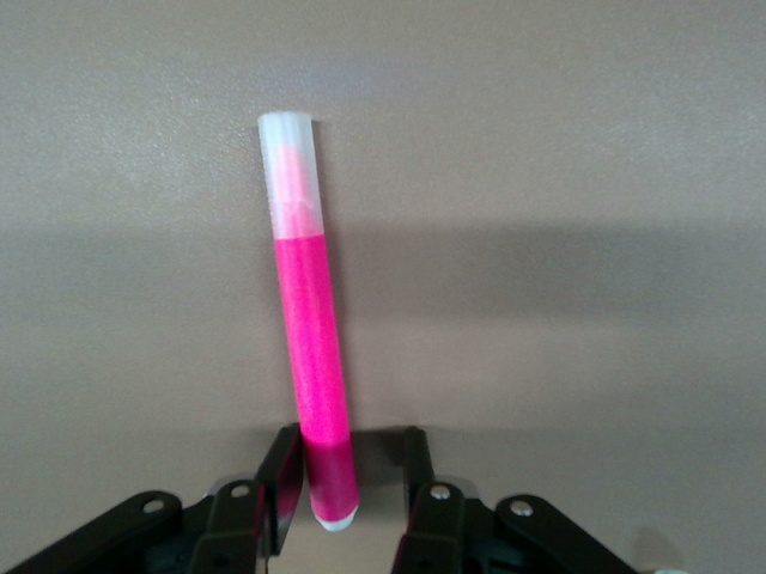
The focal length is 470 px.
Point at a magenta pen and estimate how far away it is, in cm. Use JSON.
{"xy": [285, 132], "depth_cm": 13.2}
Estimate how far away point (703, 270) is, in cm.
14.7
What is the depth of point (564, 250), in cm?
14.7
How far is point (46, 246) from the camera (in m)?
0.149
